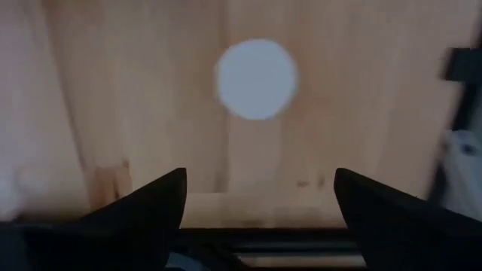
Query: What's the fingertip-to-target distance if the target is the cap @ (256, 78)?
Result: It's 6.5 centimeters.
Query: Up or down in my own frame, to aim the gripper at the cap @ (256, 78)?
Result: Go up.
